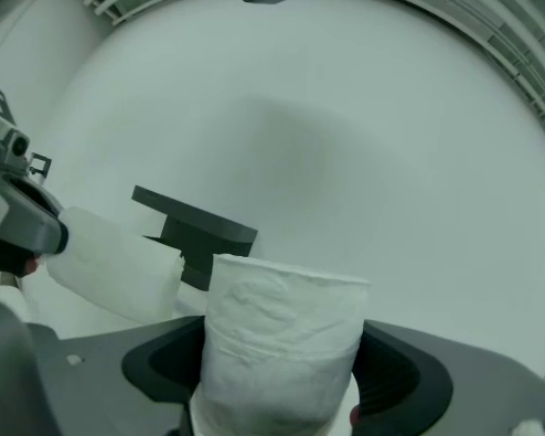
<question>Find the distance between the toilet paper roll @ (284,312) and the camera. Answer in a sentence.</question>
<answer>In this image, the depth of the toilet paper roll @ (284,312) is roughly 5 cm.</answer>
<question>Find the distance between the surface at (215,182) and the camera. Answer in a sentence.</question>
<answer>In this image, the depth of the surface at (215,182) is roughly 27 cm.</answer>
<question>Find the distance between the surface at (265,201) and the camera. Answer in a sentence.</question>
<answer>In this image, the depth of the surface at (265,201) is roughly 26 cm.</answer>
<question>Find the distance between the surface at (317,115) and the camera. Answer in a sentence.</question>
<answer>In this image, the depth of the surface at (317,115) is roughly 27 cm.</answer>
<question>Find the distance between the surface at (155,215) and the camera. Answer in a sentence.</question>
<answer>In this image, the depth of the surface at (155,215) is roughly 28 cm.</answer>
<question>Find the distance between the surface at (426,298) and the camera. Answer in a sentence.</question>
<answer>In this image, the depth of the surface at (426,298) is roughly 19 cm.</answer>
